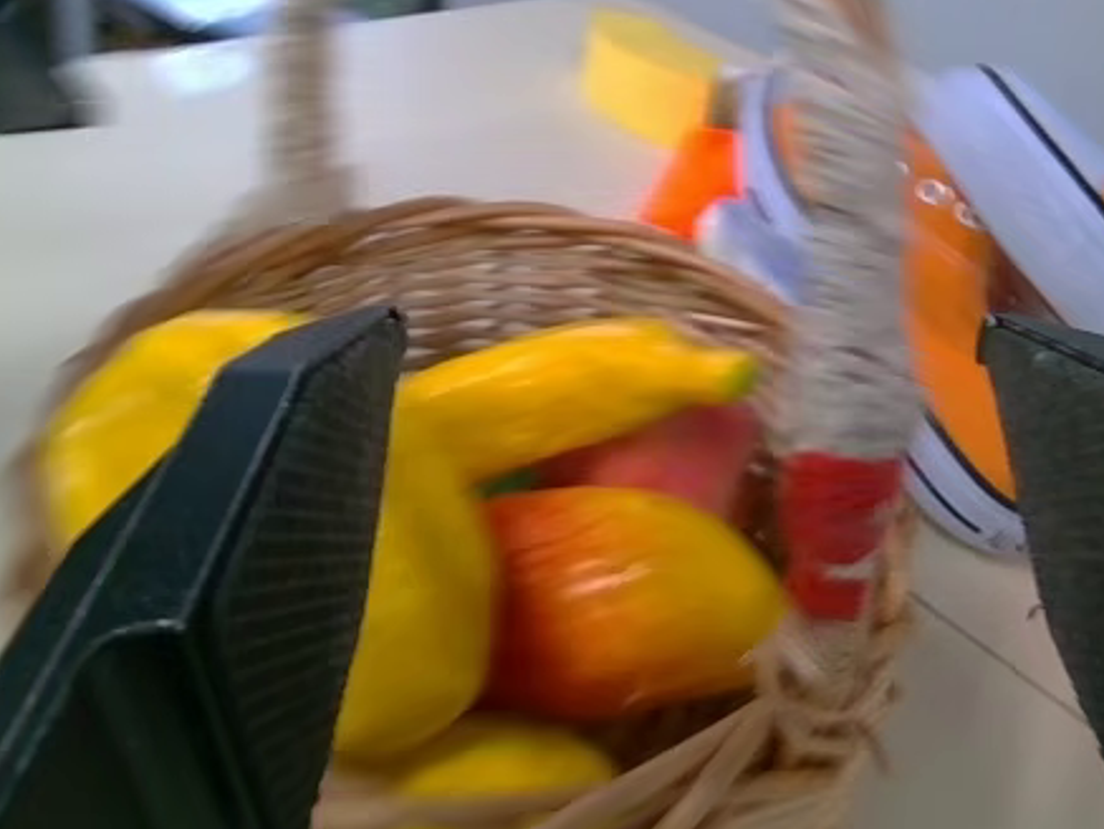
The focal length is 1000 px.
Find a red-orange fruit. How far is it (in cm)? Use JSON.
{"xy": [627, 587], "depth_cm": 20.8}
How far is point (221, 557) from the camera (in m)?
0.062
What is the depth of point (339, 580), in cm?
8.0
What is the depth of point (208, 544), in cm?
6.2
